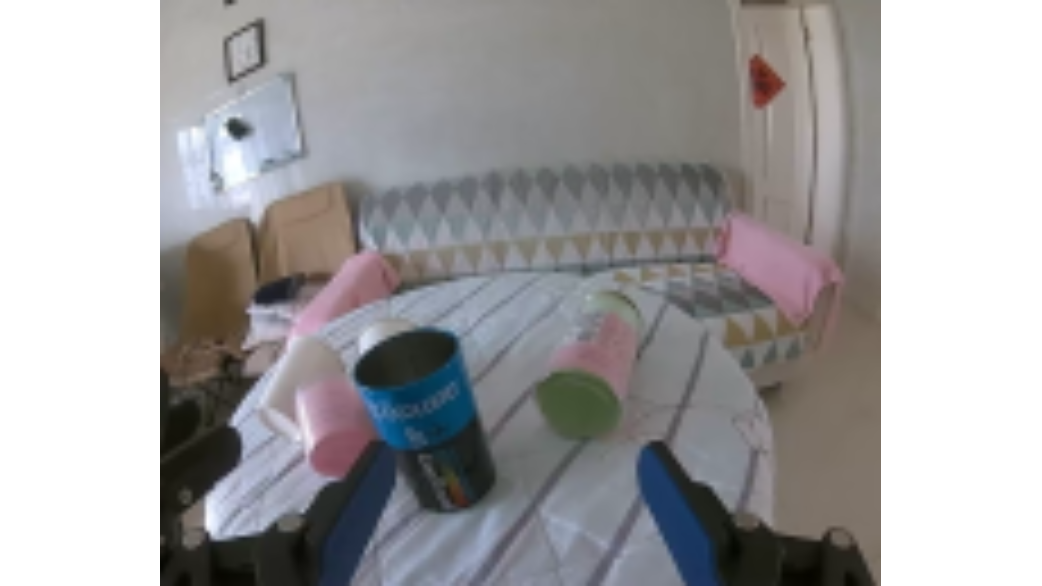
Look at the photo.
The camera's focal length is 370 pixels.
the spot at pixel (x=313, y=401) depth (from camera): 250 millimetres
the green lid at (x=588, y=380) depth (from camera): 241 millimetres
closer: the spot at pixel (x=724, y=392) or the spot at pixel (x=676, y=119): the spot at pixel (x=724, y=392)
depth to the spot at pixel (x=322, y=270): 1473 millimetres
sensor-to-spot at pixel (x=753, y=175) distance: 1597 millimetres
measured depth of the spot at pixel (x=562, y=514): 203 millimetres
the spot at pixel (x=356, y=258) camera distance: 1331 millimetres
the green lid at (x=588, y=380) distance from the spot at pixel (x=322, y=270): 1538 millimetres
